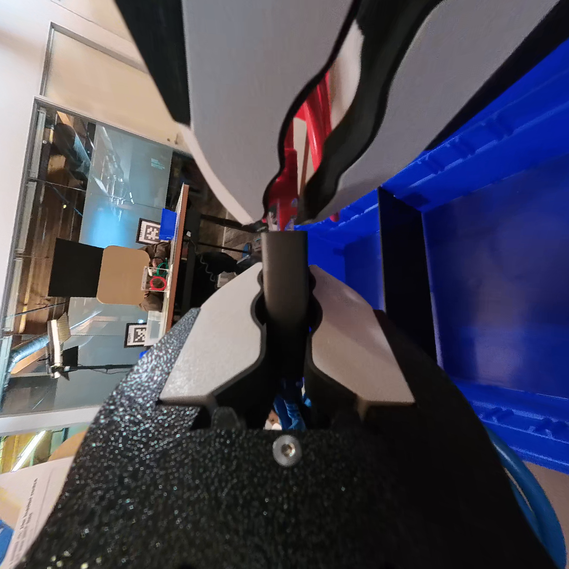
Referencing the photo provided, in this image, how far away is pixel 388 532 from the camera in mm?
40

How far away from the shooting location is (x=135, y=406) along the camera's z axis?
2.40 inches

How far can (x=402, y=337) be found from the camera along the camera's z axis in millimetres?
82

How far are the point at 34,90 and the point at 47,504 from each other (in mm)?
4462

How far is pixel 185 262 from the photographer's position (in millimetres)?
1669

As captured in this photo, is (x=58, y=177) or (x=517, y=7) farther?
(x=58, y=177)

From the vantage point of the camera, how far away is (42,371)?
3768 mm

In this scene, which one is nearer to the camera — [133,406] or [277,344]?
[133,406]

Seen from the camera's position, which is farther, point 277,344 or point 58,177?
point 58,177

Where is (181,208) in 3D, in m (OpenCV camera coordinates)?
(-0.666, -0.491, 1.549)

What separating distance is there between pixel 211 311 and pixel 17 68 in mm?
4765

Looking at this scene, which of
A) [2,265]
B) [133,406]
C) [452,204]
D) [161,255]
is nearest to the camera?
[133,406]

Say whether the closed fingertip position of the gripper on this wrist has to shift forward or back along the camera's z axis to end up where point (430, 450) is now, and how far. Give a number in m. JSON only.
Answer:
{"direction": "back", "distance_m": 0.091}

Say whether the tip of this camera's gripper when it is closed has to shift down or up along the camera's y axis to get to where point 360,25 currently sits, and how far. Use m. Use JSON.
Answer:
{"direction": "up", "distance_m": 0.055}

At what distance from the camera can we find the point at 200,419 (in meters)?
0.061

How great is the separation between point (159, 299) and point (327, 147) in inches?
77.26

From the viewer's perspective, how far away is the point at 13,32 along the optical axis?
8.958ft

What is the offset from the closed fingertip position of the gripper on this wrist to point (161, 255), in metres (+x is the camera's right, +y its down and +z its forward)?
(-0.990, -0.224, 1.784)

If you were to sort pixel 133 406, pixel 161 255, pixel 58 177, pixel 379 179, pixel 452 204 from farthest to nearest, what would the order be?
1. pixel 58 177
2. pixel 161 255
3. pixel 452 204
4. pixel 379 179
5. pixel 133 406

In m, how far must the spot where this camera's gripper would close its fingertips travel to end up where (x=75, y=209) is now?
4.142

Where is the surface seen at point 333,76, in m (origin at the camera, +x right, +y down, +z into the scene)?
(0.019, -0.081, 0.093)

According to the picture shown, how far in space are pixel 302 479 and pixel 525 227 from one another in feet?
0.874

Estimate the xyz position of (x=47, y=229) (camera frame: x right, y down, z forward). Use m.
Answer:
(-2.982, -0.696, 3.005)

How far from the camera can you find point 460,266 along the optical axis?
9.40 inches

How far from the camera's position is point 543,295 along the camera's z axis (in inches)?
7.33

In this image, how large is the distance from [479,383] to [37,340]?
581.2 centimetres

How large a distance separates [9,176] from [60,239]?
108.88 inches
